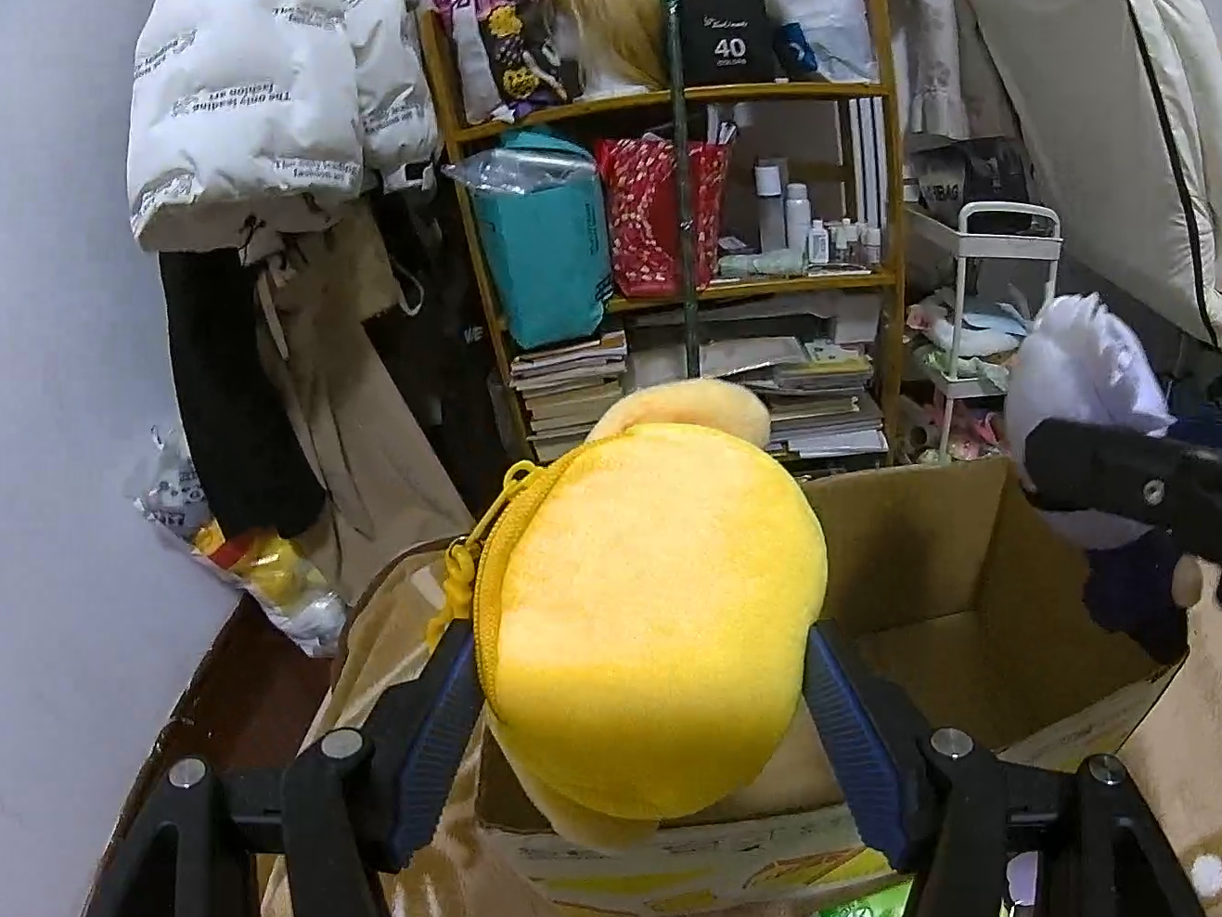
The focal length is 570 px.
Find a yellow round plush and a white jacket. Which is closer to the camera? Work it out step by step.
Yellow round plush: at (664, 581), depth ≈ 10.5 cm
White jacket: at (278, 78), depth ≈ 39.2 cm
Comparison: 10.5 < 39.2
Answer: yellow round plush
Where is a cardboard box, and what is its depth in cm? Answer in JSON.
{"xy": [954, 589], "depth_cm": 28.4}
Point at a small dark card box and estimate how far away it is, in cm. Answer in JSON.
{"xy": [722, 24], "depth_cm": 64.2}
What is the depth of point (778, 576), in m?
0.109
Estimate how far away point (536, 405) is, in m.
0.942
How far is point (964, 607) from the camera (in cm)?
29.1
